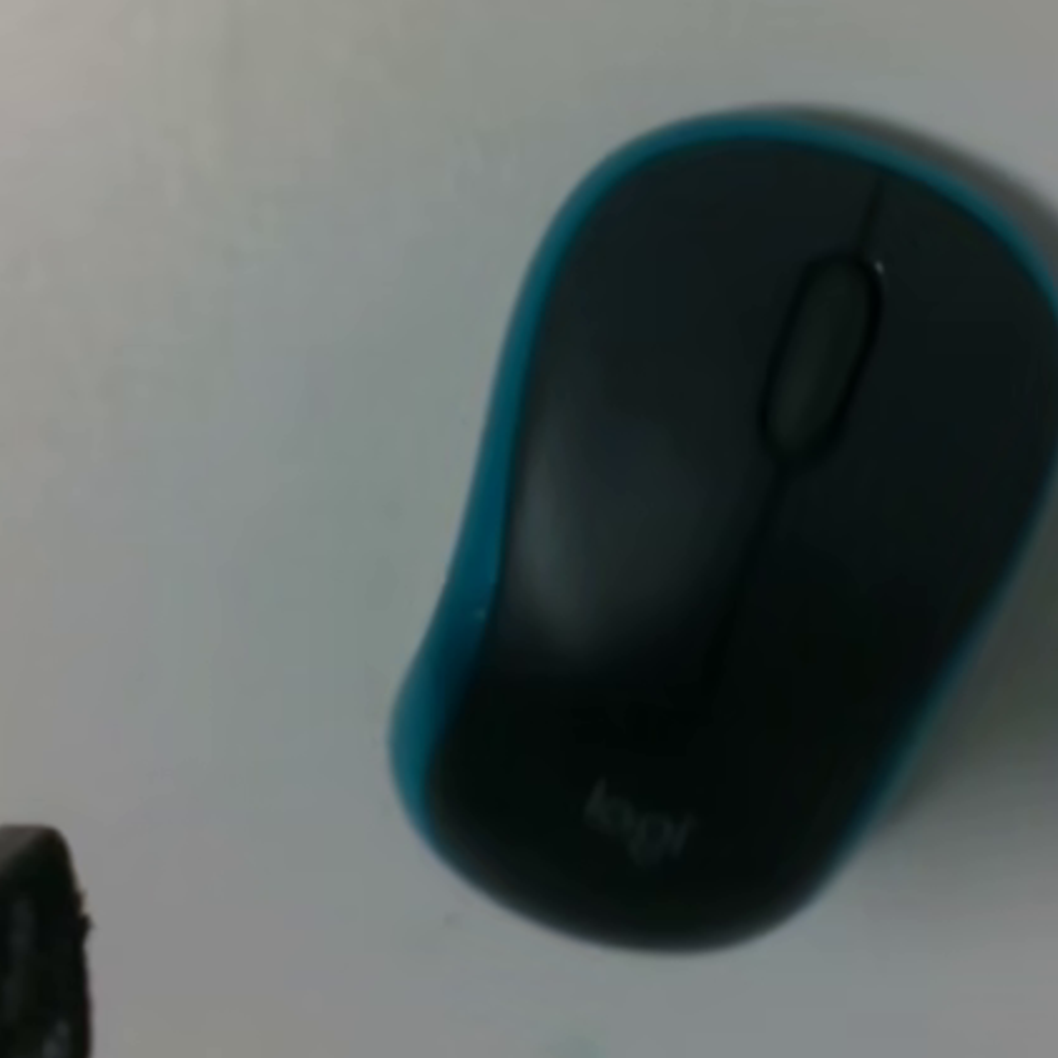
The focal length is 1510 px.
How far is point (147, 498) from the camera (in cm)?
19.8
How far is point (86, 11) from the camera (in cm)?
18.1
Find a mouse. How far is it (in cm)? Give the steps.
Location: (775, 428)
Opposite edges: (480, 452), (988, 621)
Size in the image = √((988 - 480)² + (621 - 452)²) = 535 px
Actual size ≈ 5.6 cm
Depth = focal length · actual size / size in the image = 1510 · 5.6 / 535 = 15.8 cm
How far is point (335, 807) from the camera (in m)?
0.209
